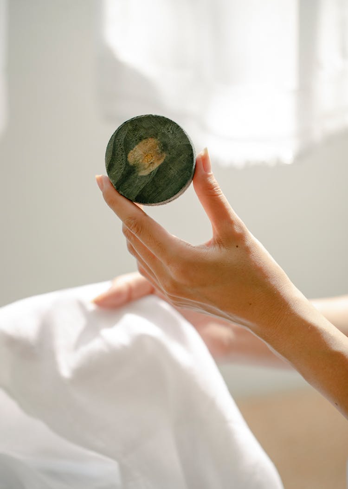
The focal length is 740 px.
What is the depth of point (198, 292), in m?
0.53
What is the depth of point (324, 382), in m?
0.52
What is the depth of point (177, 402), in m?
0.61
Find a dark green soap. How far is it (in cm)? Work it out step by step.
Pixel: (150, 159)
Edges: (117, 129), (184, 190)
Apparent size = √((184 − 117)² + (190 − 129)²) = 91 px
Actual size ≈ 6.5 cm
Distance from the camera = focal length × actual size ÷ apparent size = 740 × 6.5 ÷ 91 = 52.9 cm
